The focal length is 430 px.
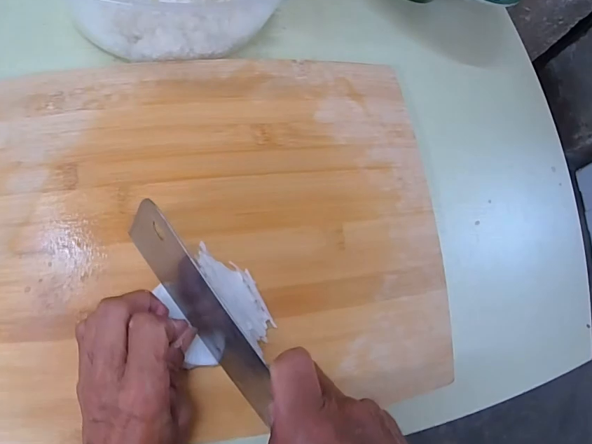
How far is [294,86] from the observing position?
0.34 meters

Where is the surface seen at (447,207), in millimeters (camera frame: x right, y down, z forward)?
(141, -14, 378)

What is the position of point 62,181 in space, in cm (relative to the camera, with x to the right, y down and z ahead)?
(-15.5, -2.8, 25.9)

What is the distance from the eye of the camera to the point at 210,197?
0.951ft

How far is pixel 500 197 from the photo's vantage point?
40.7 centimetres

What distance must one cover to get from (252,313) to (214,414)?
0.231 ft

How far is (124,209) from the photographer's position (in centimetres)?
26.7

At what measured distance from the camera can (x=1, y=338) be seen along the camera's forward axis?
22.0 cm

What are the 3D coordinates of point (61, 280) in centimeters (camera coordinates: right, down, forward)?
(-14.7, 3.8, 24.3)

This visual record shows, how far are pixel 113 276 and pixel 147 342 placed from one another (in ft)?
0.23

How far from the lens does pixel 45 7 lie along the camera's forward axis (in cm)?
29.9

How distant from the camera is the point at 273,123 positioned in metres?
0.32

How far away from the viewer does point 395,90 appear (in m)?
0.37

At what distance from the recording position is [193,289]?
26.1cm
